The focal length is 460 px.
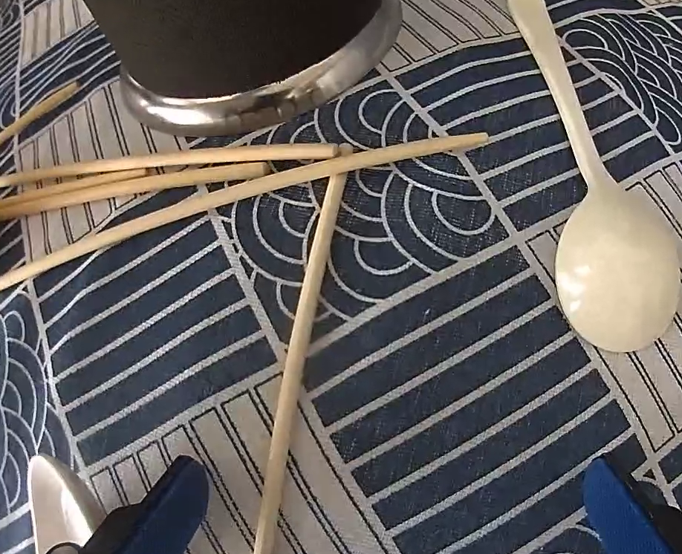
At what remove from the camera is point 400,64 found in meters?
0.15

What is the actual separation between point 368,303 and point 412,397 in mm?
28

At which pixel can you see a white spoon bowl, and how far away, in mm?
(57, 499), 87 mm

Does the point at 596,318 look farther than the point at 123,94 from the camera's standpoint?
No

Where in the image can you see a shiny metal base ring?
[280, 105]

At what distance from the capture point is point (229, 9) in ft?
0.37

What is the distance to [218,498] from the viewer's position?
0.361 feet

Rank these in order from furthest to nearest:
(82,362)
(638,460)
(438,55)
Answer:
(438,55)
(82,362)
(638,460)

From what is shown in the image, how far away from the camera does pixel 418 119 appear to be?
14.3 centimetres

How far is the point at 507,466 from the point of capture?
10.4cm

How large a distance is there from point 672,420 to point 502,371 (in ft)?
0.18

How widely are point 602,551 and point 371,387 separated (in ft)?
0.26

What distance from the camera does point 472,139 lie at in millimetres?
135

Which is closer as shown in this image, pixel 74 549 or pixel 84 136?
pixel 74 549

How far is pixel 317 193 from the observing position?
0.14 metres

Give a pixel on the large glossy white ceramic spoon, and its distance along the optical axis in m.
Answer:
(614,254), 0.107 m

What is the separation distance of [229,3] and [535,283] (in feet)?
0.39

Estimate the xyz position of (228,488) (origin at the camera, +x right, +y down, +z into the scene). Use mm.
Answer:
(-31, 55, 111)

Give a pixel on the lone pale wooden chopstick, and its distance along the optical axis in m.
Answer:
(280, 431), 0.113 m

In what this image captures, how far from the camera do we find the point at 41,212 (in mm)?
153

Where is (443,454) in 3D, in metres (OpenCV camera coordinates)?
(0.026, 0.045, 0.107)
